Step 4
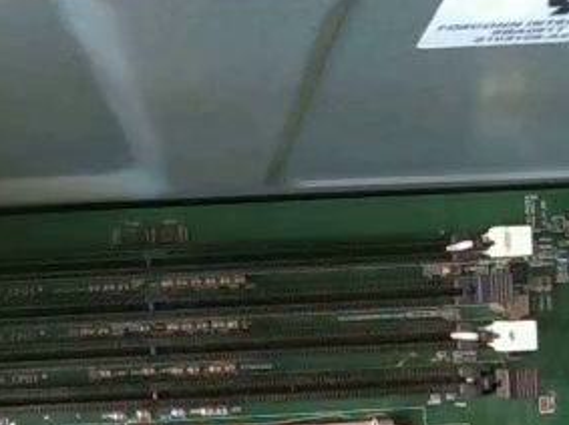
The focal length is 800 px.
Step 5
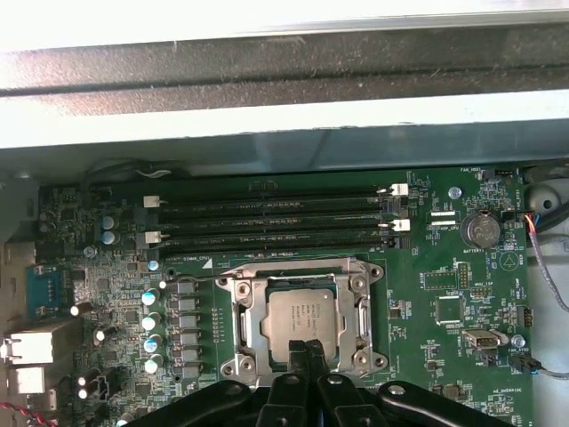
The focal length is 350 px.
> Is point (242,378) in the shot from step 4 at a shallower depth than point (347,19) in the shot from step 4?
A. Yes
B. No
B
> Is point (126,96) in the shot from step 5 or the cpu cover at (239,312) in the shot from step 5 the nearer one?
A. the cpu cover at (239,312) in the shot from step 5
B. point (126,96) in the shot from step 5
B
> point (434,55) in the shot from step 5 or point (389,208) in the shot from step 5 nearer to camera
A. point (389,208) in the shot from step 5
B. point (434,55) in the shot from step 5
B
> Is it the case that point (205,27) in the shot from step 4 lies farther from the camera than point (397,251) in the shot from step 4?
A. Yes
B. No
B
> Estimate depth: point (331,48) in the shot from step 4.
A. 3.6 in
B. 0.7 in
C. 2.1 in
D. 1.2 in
A
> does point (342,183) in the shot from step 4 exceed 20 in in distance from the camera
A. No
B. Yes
A
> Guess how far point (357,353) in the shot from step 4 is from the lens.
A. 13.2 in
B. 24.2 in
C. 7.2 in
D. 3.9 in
C
